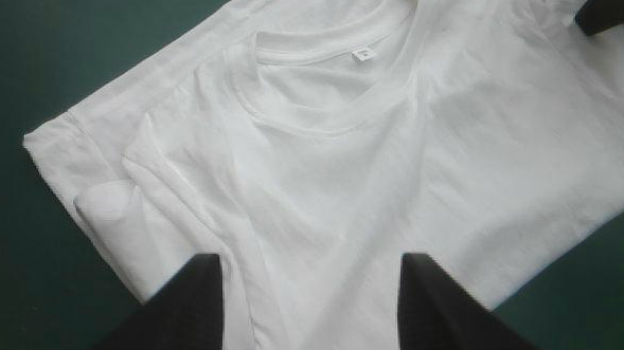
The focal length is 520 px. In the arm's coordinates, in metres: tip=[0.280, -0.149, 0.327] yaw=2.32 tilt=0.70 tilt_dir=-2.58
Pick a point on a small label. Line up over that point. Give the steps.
Small label: at (362, 54)
Spot straight below the gripper: (264, 314)
Gap right in the picture: about 0.081 m
Gap up in the picture: about 0.200 m
Picture right, in the arm's axes = (cos(yaw), sin(yaw)) = (cos(2.32), sin(2.32)) = (-0.681, 0.732)
Picture up, in the arm's axes = (-sin(yaw), cos(yaw)) = (-0.732, -0.681)
Move = gap right * picture right + gap up * picture up = 0.081 * (-0.681, 0.732) + 0.200 * (-0.732, -0.681) = (-0.202, -0.077) m
Target = tip + move = (0.280, -0.149) + (-0.202, -0.077) = (0.078, -0.226) m
Distance to move = sqrt((-0.202)^2 + (-0.077)^2) = 0.216 m
Already lined up (within 0.02 m)? 0.216 >= 0.02, so no
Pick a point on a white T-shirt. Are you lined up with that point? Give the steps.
White T-shirt: at (443, 125)
Spot straight below the gripper: (264, 314)
Gap right in the picture: about 0.143 m
Gap up in the picture: about 0.141 m
Picture right, in the arm's axes = (cos(yaw), sin(yaw)) = (cos(2.32), sin(2.32)) = (-0.681, 0.732)
Picture up, in the arm's axes = (-sin(yaw), cos(yaw)) = (-0.732, -0.681)
Move = gap right * picture right + gap up * picture up = 0.143 * (-0.681, 0.732) + 0.141 * (-0.732, -0.681) = (-0.201, 0.009) m
Target = tip + move = (0.280, -0.149) + (-0.201, 0.009) = (0.079, -0.140) m
Distance to move = sqrt((-0.201)^2 + 0.009^2) = 0.201 m
Lined up (within 0.02 m)? 0.201 >= 0.02, so no
